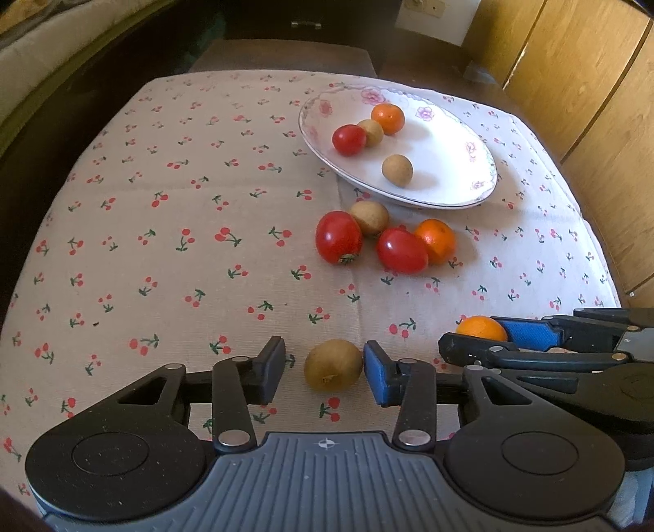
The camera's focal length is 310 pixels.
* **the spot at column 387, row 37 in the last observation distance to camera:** 72.5 cm
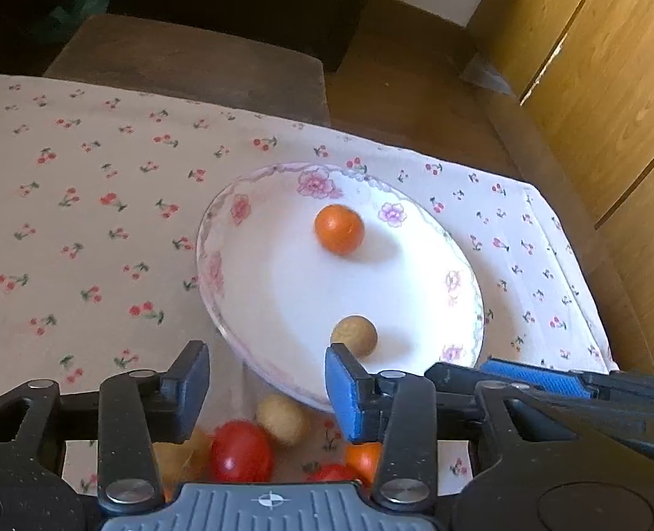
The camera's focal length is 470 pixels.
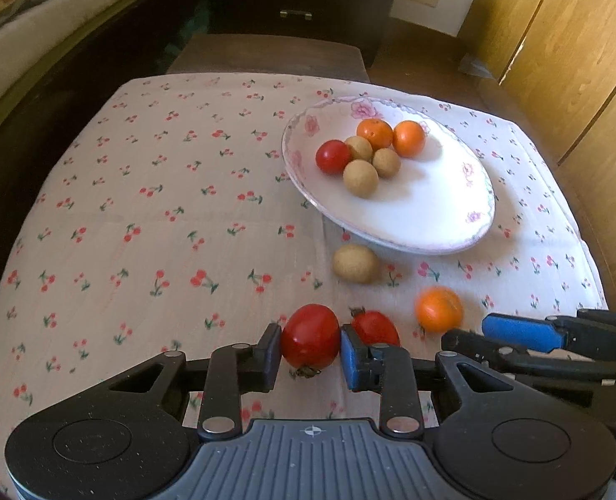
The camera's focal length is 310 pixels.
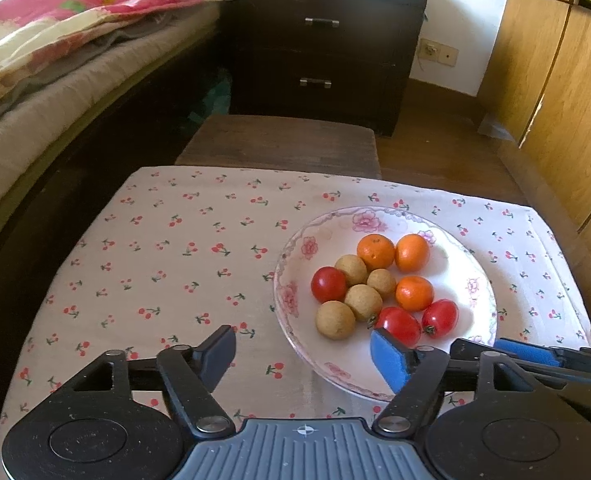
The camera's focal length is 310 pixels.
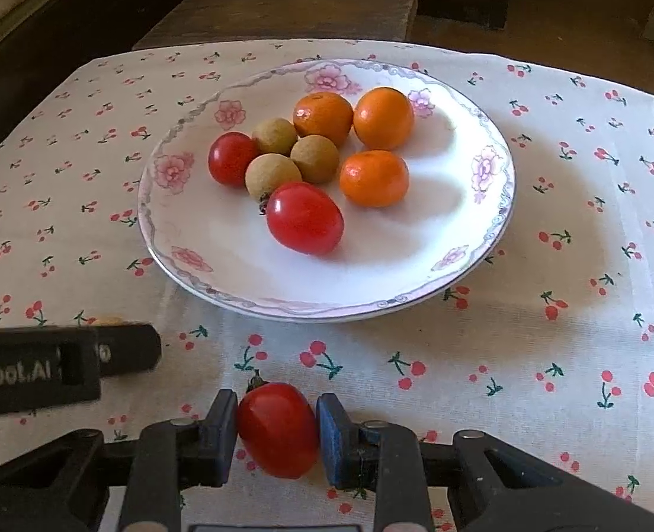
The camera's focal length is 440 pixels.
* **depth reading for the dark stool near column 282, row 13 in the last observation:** 38.6 cm
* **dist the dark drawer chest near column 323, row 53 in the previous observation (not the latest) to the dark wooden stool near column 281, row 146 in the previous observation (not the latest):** 52.6 cm
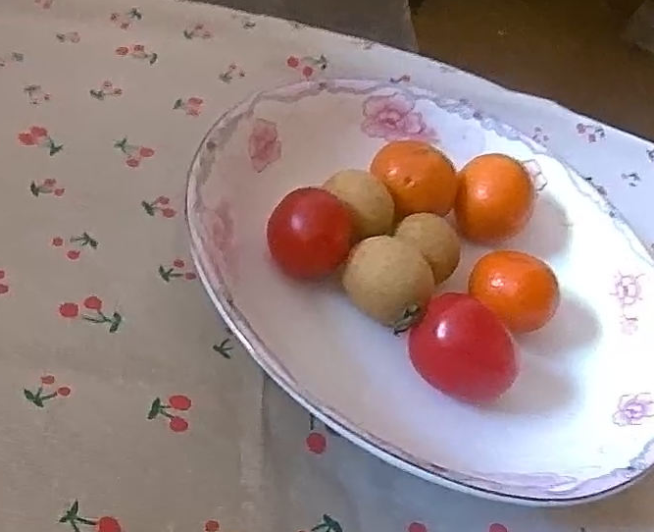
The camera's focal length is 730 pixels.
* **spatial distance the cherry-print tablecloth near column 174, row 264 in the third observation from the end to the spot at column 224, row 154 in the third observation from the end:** 18.7 cm
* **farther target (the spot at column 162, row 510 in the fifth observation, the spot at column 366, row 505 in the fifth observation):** the spot at column 366, row 505 in the fifth observation
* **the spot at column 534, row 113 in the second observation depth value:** 99.0 cm
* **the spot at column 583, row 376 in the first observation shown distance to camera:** 7.8 cm
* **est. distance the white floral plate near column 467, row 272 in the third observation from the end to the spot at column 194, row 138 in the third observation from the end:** 39.2 cm
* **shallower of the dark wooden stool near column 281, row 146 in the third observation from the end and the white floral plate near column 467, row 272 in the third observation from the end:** the white floral plate
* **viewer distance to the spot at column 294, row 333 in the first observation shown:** 17.6 cm
